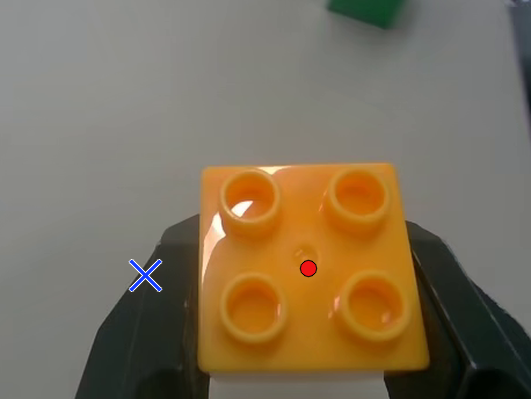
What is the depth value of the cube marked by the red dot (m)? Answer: 0.072 m.
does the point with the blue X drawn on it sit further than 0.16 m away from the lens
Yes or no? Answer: No.
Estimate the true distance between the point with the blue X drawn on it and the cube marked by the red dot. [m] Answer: 0.026 m.
